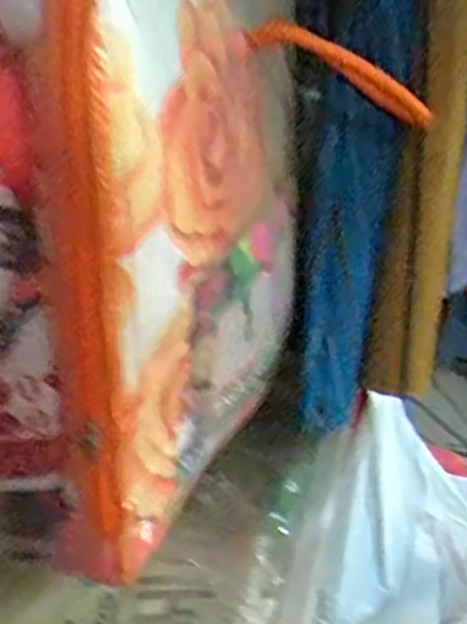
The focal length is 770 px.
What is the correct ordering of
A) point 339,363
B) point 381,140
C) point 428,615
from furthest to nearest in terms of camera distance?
point 428,615
point 339,363
point 381,140

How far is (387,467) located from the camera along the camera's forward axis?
1.025 m

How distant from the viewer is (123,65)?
430 millimetres

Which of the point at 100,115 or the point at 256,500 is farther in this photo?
the point at 256,500

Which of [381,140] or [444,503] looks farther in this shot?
[444,503]

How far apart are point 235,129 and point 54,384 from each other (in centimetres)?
22.4

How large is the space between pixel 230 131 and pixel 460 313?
2.335m

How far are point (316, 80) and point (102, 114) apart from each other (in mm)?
366

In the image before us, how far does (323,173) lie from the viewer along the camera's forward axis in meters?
0.729

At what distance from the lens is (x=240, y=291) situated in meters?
0.614

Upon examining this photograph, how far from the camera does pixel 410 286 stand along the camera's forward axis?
743mm

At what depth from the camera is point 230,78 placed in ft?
1.859

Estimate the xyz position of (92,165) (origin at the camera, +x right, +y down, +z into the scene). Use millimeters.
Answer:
(-77, -80, 444)

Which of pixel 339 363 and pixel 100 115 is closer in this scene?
pixel 100 115

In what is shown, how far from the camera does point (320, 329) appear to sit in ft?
2.536

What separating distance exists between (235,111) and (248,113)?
0.112ft

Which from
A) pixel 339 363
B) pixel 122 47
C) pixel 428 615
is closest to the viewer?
pixel 122 47

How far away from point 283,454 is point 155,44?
0.497 metres

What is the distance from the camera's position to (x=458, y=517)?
112.3cm

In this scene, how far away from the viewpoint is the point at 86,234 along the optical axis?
46.1 cm

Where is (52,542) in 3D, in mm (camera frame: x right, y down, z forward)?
(-136, 173, 577)

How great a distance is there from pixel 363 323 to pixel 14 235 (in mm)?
401

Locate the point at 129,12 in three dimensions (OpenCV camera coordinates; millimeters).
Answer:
(-53, -155, 426)
